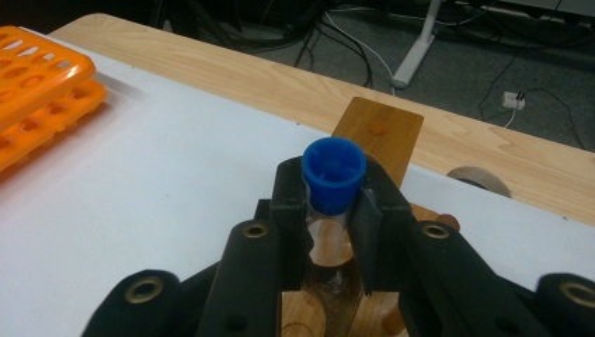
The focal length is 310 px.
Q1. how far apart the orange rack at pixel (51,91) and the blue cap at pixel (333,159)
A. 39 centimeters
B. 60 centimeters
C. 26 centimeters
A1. C

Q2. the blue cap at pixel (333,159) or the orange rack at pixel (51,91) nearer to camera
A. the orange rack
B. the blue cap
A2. B

